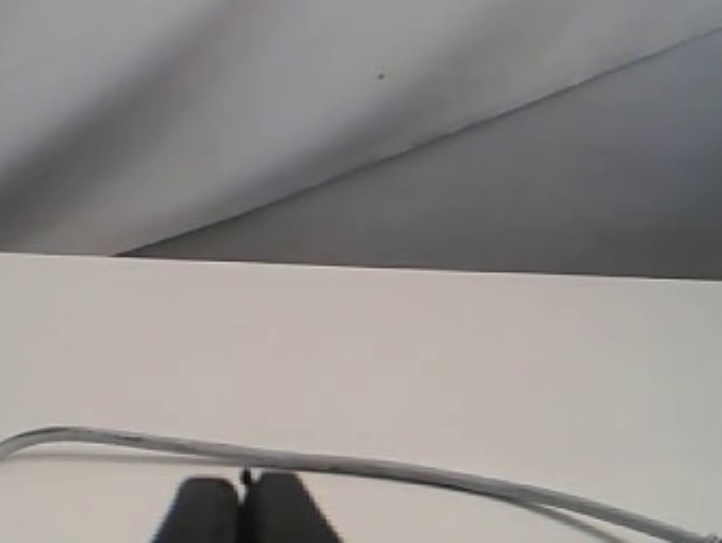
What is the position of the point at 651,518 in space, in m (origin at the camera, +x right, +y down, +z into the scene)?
(0.127, 0.109, 0.487)

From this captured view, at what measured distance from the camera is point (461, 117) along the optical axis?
93.7cm

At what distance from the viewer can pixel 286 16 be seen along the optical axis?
85.7 cm

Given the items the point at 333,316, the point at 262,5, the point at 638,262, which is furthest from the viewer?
the point at 638,262

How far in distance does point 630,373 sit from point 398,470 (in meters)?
0.18

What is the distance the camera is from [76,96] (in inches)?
32.96

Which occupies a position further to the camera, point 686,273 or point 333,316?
point 686,273

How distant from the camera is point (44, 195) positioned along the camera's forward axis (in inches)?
34.18

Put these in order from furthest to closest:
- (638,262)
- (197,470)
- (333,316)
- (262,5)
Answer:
(638,262) > (262,5) > (333,316) > (197,470)

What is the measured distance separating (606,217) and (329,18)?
32.6cm

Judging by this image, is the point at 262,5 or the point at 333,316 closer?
the point at 333,316

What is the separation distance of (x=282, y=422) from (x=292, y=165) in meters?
0.43

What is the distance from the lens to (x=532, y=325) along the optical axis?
0.66 metres

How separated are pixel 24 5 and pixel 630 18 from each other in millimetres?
491

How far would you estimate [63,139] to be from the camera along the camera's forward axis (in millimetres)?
850

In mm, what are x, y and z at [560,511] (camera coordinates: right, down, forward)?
(87, 106, 479)

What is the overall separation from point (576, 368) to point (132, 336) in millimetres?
248

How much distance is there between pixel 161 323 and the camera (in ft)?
1.99

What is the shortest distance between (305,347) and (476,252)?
1.421ft

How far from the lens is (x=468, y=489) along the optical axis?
0.49 metres

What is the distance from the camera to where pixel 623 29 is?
0.93 metres

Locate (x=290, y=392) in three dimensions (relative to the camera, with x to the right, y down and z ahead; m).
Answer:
(-0.036, 0.063, 0.548)

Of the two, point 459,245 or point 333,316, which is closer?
point 333,316
